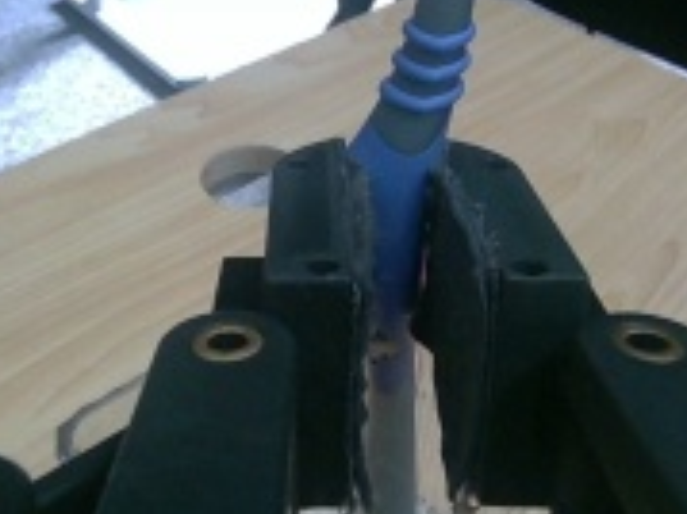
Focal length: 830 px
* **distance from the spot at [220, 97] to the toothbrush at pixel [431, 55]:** 375 millimetres.
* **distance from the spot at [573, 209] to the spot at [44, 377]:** 244 millimetres.
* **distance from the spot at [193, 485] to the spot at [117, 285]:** 299 millimetres.
